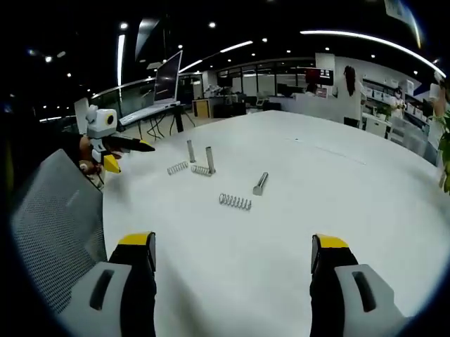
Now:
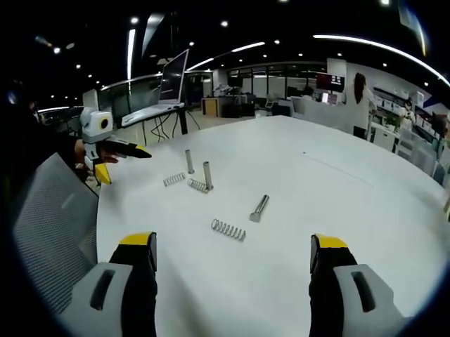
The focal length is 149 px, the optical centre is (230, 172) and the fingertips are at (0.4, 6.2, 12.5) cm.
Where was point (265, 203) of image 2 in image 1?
[265, 178]
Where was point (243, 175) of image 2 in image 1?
[242, 160]
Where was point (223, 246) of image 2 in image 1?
[229, 220]
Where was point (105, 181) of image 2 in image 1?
[114, 170]
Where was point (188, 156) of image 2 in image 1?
[190, 146]
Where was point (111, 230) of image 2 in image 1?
[117, 219]
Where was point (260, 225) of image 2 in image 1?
[263, 198]
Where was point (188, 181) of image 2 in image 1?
[192, 168]
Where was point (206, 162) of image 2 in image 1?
[208, 147]
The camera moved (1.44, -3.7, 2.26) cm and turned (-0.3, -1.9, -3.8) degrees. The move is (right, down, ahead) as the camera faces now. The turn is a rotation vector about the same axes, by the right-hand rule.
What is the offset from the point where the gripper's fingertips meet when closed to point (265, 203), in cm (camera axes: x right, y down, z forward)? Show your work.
Match in image 1: (265, 178)
Lens distortion: small
With the camera's turn undone = (265, 178) rotated by (0.3, 1.9, 3.8) degrees = (270, 180)
Disparity in y = 180 - 203 = -23 px
Pixels from centre = 180 - 172 = 8 px
Depth = (focal length × move down - pixels from centre × move ahead) / disparity = (149 × (-3.7) - 8 × 2.26) / (-23) = (-551.3 - 18.08) / (-23) = -569.38 / (-23) = 24.8 cm
Right of the camera ≈ 5.9 cm
Down from the camera ≈ 5.4 cm
From the fingertips = (right, down, depth) - fingertips = (5.9, 5.4, 24.8) - (0.4, 6.2, 12.5) = (5.5, -0.8, 12.3) cm
Between the fingers? no
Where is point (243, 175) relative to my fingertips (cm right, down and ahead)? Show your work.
Match in image 1: (242, 160)
Lens distortion: small
With the camera's turn undone = (242, 160) rotated by (0.3, 1.9, 3.8) degrees = (248, 160)
Disparity in y = 160 - 175 = -15 px
Pixels from centre = 160 - 172 = -12 px
Depth = (focal length × move down - pixels from centre × move ahead) / disparity = (149 × (-3.7) - (-12) × 2.26) / (-15) = (-551.3 - (-27.12)) / (-15) = -524.18 / (-15) = 34.9 cm
Right of the camera ≈ 3.1 cm
Down from the camera ≈ 0.9 cm
From the fingertips = (right, down, depth) - fingertips = (3.1, 0.9, 34.9) - (0.4, 6.2, 12.5) = (2.7, -5.3, 22.4) cm
Between the fingers? no
